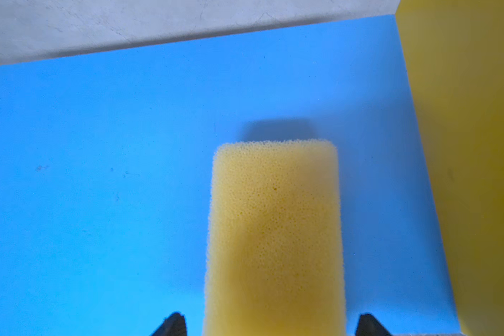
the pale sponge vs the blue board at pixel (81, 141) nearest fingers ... The pale sponge.
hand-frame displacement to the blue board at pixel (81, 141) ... Left by 5.6 inches, then up by 1.4 inches, then forward by 4.6 inches.
